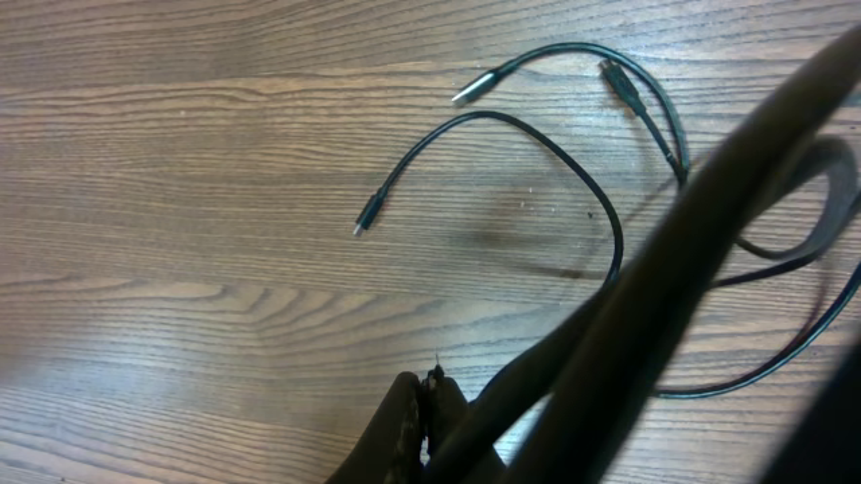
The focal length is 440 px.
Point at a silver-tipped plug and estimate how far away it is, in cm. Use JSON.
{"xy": [486, 81], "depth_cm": 28.4}
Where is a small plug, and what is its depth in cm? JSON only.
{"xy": [614, 74], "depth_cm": 26.6}
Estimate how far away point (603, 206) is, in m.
0.282
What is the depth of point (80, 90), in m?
0.359
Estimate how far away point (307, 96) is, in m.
0.314
